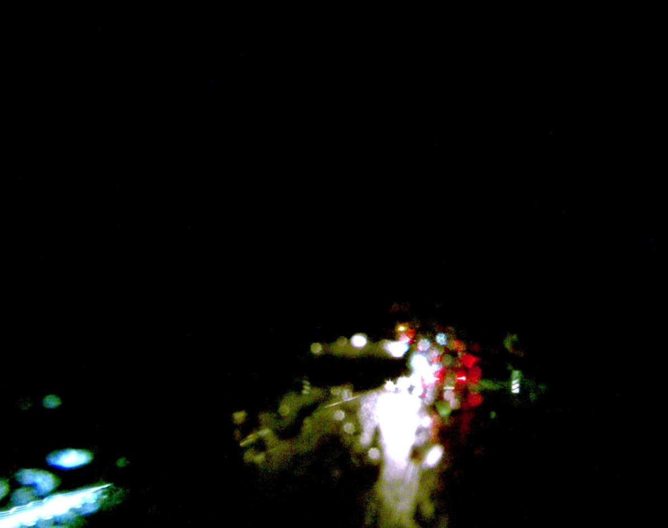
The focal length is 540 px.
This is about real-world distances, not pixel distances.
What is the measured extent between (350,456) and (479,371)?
50.7 feet

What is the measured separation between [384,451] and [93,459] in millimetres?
6548

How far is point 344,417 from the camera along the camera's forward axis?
24307 mm

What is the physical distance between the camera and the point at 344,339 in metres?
25.0

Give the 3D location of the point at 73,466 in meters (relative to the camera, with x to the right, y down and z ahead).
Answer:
(-2.05, 1.59, 4.54)

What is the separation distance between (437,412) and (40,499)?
20920 millimetres

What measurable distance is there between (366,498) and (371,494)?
0.30 ft

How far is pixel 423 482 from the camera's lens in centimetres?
692

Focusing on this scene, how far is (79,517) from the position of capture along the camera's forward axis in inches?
169

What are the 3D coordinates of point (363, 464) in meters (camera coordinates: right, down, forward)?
(0.43, 3.15, 8.45)

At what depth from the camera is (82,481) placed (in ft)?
14.6

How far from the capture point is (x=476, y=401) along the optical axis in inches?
919

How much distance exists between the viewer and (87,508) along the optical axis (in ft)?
13.1

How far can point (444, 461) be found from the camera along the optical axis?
327 inches

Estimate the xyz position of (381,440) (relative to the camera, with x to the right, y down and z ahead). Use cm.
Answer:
(98, 371, 1135)

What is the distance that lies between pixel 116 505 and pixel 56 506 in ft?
1.30

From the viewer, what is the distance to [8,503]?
14.2 ft
